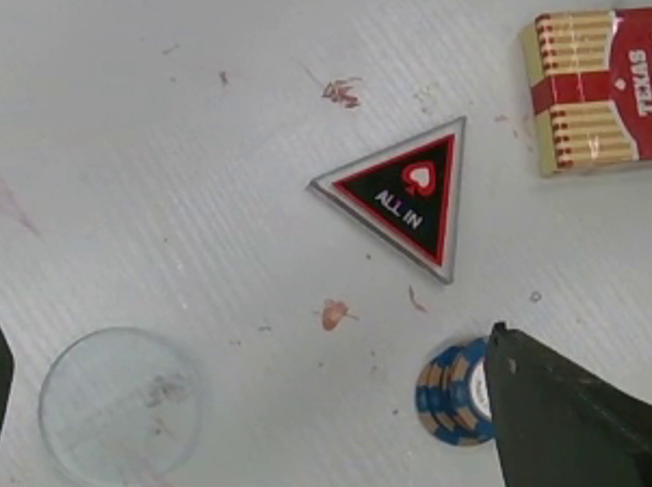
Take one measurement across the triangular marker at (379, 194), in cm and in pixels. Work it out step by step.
Physical size ≈ 5.9 cm
Opposite edges: (314, 189), (457, 200)
Size in the image = sqrt((457 - 314)^2 + (200 - 189)^2) = 143 px
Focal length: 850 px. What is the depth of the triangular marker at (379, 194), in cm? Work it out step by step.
Distance = focal length * physical size / size in the image = 850 * 5.9 / 143 = 35.1 cm
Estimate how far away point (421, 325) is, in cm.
34.8
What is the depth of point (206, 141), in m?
0.35
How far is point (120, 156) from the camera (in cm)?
34.3
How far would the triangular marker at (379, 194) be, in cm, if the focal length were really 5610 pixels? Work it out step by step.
Distance = focal length * physical size / size in the image = 5610 * 5.9 / 143 = 231.5 cm
